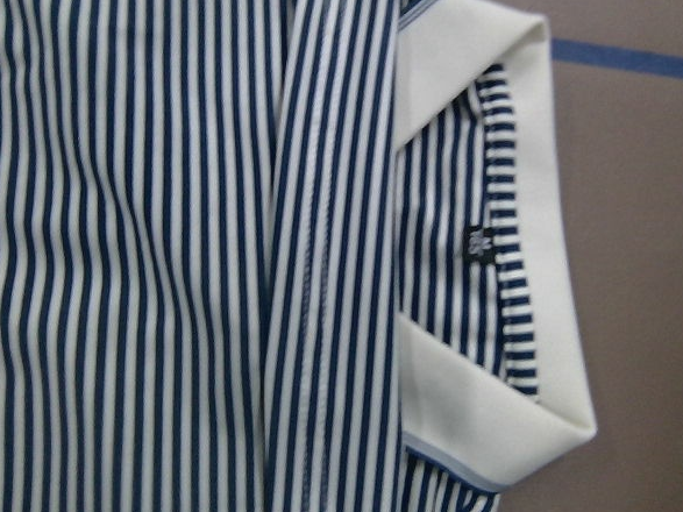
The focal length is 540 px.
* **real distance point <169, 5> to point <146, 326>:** 0.117 m
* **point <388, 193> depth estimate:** 0.193 m
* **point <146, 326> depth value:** 0.189 m
